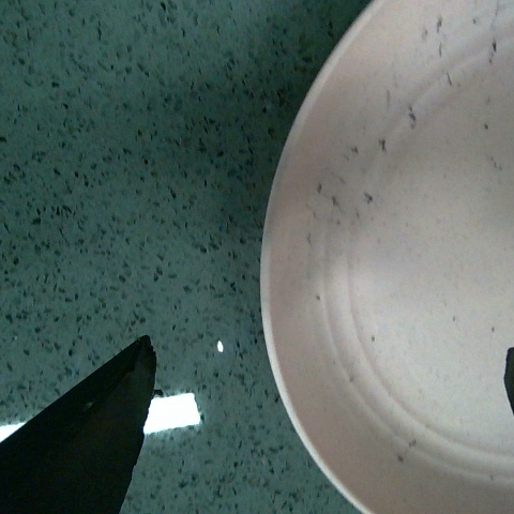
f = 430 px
[request] How far from the tips of my gripper is the cream plate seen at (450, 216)? Use m. Number only.
[reply] 0.08
